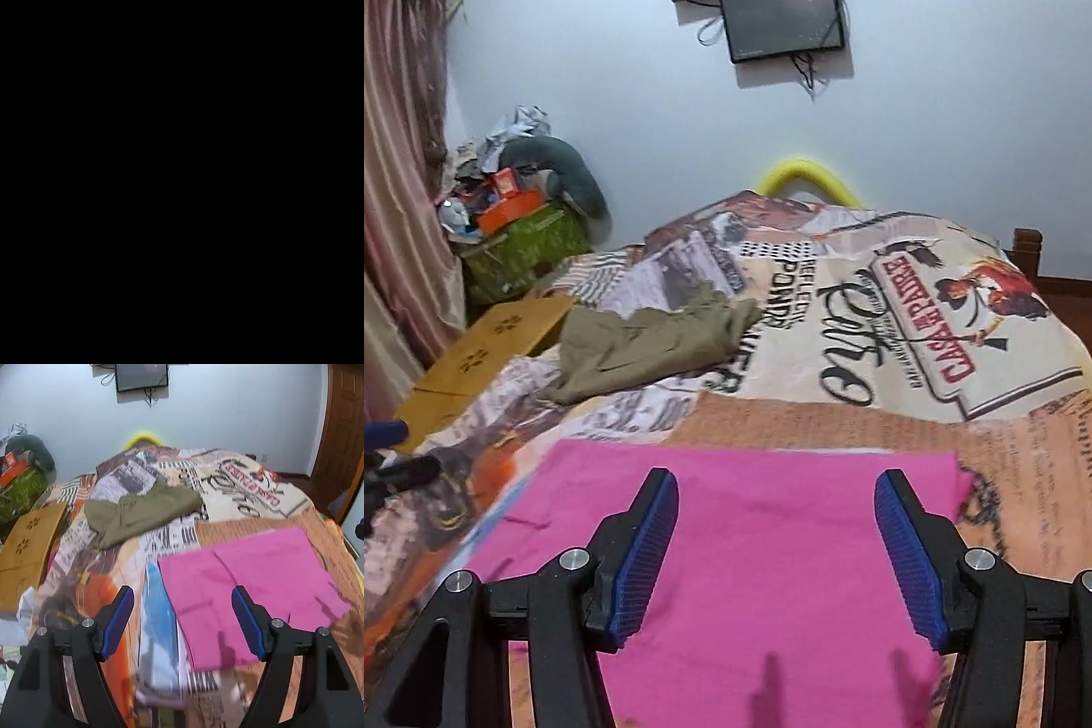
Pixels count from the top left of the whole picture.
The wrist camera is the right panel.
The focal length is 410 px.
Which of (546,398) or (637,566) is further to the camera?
(546,398)

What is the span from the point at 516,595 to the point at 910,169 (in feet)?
5.239

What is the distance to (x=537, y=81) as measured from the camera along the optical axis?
4.702 ft

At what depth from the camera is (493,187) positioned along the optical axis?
150.8cm

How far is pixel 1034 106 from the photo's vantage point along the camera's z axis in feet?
3.105

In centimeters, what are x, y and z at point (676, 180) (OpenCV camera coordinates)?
(-22.8, -76.0, 159.1)

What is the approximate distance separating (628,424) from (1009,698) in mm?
434

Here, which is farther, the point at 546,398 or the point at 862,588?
the point at 546,398

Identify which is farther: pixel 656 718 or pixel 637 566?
pixel 656 718

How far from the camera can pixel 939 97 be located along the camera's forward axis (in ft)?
3.543

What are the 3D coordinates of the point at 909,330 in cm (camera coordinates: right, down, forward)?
(22.3, -4.2, 47.5)

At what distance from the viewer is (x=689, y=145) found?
1.487 m

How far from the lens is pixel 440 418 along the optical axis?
652 millimetres

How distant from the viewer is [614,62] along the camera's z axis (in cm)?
132.1

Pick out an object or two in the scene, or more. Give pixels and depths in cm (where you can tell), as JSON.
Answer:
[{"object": "wall screen", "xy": [780, 14]}, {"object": "cluttered green box", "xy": [525, 242], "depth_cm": 147.7}]

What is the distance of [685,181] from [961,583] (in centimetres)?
173.3

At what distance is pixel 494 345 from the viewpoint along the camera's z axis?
2.734 ft

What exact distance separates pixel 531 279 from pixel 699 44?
112.2 centimetres
